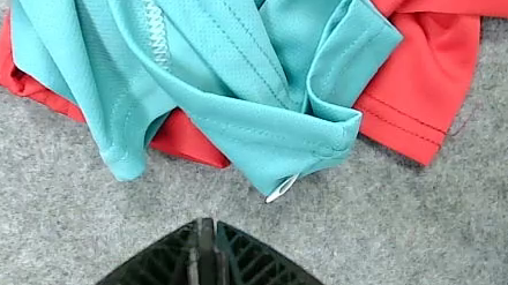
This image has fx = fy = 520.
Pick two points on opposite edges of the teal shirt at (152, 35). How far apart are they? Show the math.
Actual size ≈ 15.6 cm
Edges: (12, 35), (398, 35)
Size in pixels = 398 - 12 = 386 px
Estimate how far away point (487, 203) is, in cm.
25.4
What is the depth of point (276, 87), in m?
0.202
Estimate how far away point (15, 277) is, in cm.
25.2
